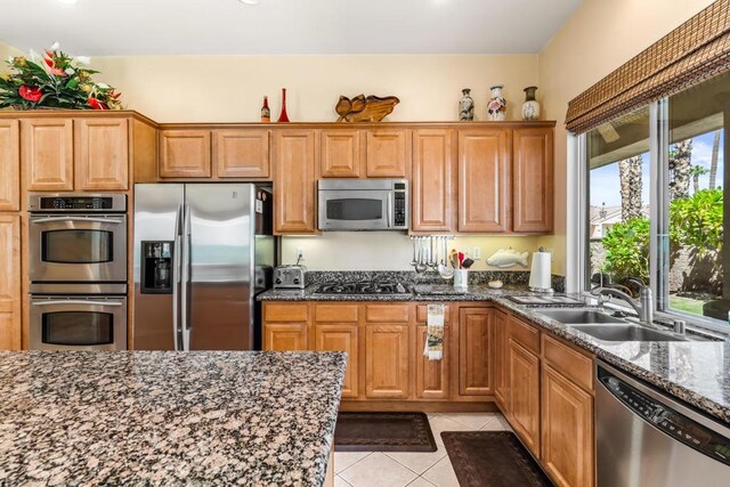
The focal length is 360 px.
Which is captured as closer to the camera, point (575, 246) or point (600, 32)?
point (600, 32)

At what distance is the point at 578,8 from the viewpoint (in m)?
2.62

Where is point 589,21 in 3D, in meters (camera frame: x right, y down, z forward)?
(1.55, -1.54, 2.52)

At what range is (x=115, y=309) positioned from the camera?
265 cm

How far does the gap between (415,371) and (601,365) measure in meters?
1.47

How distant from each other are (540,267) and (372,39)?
2.33 meters

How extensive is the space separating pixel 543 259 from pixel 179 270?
8.96 feet

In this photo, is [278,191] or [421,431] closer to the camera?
[421,431]

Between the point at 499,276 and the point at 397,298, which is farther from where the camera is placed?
the point at 499,276

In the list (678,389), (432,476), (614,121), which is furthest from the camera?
(614,121)

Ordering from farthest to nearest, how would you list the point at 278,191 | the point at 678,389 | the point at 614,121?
the point at 278,191 → the point at 614,121 → the point at 678,389

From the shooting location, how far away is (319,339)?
2.73m

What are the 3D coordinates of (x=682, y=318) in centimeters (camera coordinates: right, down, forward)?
(162, 38, 186)

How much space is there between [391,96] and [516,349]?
235 cm

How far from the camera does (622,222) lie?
7.86 ft

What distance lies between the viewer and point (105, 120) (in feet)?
9.00

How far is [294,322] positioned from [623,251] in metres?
2.31

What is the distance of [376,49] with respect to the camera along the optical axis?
3.24m

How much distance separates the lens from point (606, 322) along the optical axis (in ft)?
6.84

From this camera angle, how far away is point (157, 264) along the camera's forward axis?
263 cm

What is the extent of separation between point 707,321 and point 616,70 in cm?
150

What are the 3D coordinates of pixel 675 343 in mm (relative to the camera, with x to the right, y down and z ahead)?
(1265, 409, 1481)

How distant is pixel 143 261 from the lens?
2.64 meters
